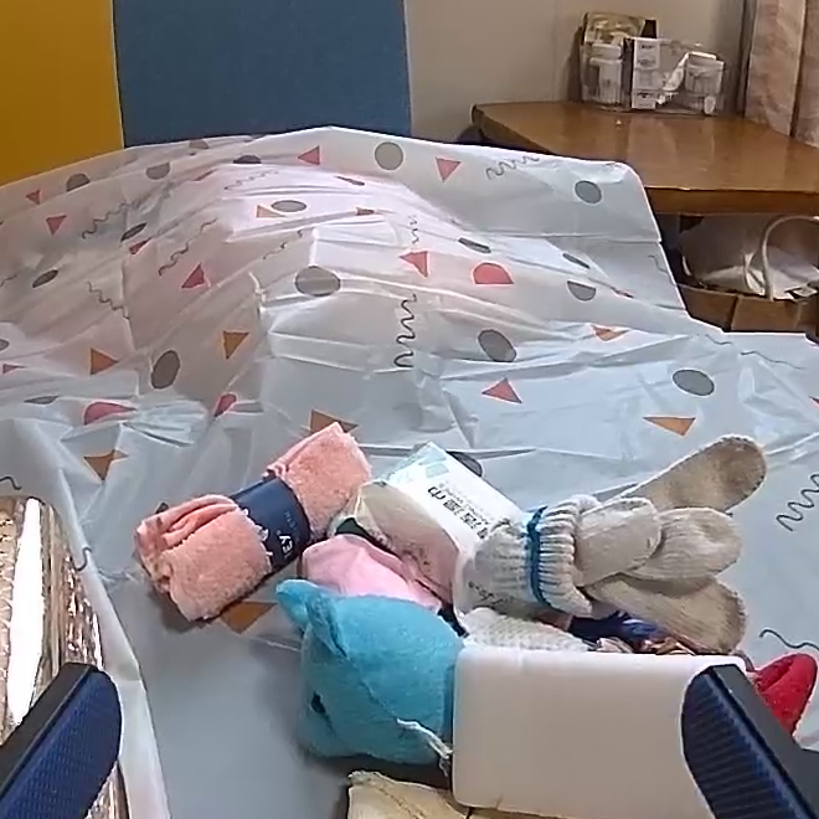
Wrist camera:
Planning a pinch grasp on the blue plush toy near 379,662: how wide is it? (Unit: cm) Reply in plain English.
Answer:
5.6 centimeters
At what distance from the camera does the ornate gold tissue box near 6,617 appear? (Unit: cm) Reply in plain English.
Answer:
I'd estimate 22.0 centimeters.
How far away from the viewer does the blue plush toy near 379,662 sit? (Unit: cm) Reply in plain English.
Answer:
Maybe 25.8 centimeters.
